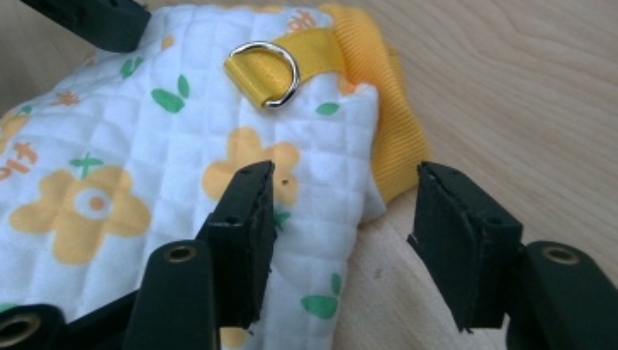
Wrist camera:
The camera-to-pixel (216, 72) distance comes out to 117 mm.
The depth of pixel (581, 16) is 183 mm.
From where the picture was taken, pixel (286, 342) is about 107 mm away.
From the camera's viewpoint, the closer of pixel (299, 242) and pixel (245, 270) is pixel (245, 270).
